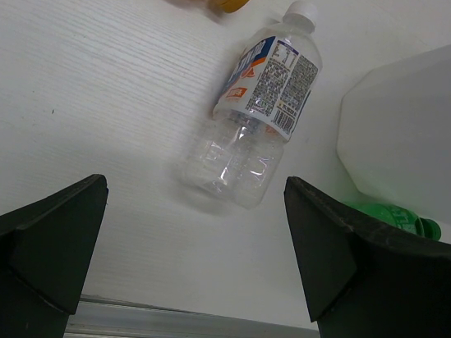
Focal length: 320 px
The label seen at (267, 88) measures 6.8 cm across.
